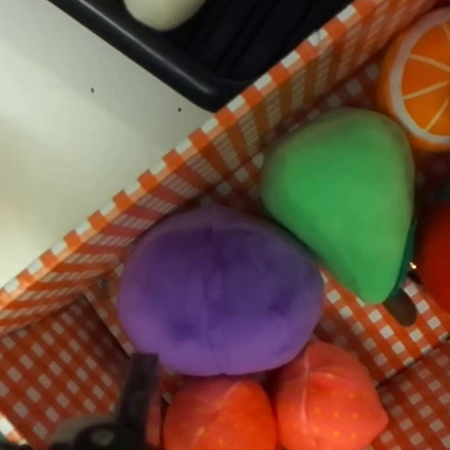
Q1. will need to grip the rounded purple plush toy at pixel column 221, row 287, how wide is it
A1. ~8.1 cm

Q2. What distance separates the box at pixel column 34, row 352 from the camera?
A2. ~25.4 cm

